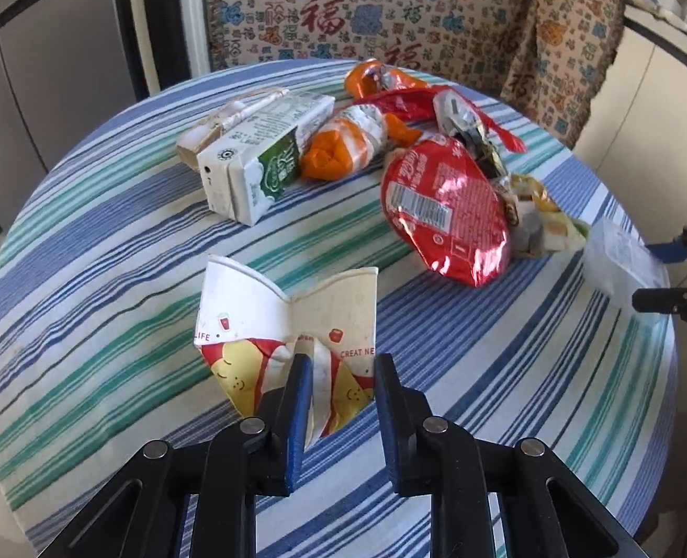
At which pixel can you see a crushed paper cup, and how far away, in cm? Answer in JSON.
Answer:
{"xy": [291, 333], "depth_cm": 14.6}

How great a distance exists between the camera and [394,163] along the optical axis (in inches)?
6.44

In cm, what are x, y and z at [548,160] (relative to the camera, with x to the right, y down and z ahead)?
(23.5, -13.6, 29.9)

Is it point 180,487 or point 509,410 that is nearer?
point 180,487

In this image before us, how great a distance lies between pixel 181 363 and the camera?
14.6 centimetres

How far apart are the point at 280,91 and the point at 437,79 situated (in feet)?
1.002

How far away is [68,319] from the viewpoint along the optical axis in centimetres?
15.0

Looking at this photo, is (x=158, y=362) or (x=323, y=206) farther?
(x=323, y=206)

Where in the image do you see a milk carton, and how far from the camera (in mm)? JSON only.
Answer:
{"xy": [260, 166], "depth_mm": 172}

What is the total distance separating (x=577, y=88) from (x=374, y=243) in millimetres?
928

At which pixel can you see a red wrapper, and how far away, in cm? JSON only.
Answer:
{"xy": [448, 207], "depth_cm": 15.6}

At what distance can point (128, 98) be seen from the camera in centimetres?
60.9

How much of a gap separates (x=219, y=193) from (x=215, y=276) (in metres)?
0.071

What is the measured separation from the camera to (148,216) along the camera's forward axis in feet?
0.664

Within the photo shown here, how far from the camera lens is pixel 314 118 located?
0.674 ft

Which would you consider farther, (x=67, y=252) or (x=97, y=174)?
(x=97, y=174)

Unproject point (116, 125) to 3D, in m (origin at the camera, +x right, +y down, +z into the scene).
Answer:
(-0.275, -0.187, 0.289)

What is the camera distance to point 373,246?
197mm

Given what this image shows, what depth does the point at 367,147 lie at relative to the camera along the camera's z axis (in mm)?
210

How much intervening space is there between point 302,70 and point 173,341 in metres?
0.394
